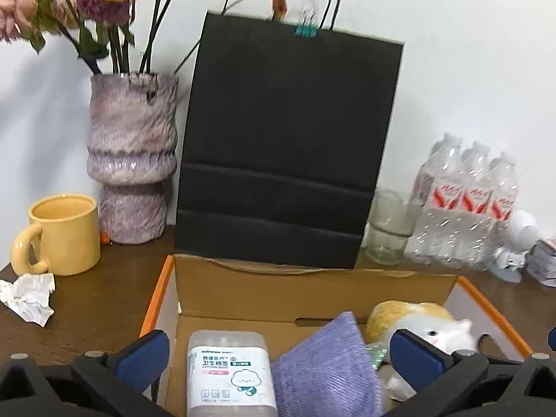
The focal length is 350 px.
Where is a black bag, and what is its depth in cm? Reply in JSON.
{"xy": [289, 145], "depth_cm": 42.5}
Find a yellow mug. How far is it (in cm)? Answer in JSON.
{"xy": [62, 236], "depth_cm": 35.5}
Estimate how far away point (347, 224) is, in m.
0.464
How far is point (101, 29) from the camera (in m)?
0.350
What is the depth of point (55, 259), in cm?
36.2
